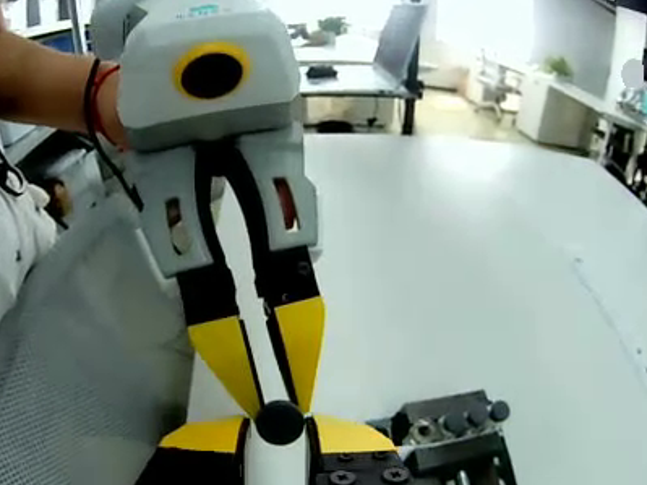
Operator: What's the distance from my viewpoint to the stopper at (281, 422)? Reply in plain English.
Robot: Roughly 0.115 meters.
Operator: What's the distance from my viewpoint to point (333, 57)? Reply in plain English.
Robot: Roughly 2.317 meters.
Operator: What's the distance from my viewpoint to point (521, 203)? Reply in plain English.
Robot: Roughly 0.620 meters.
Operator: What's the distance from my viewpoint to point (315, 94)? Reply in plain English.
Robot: Roughly 0.799 meters.
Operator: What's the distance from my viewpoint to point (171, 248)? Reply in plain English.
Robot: Roughly 0.129 meters.
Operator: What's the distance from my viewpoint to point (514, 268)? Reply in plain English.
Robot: Roughly 0.465 meters.
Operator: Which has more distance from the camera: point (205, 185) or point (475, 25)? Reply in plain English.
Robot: Point (475, 25) is the farther one.
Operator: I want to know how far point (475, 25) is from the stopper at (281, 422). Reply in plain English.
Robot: About 5.219 meters.
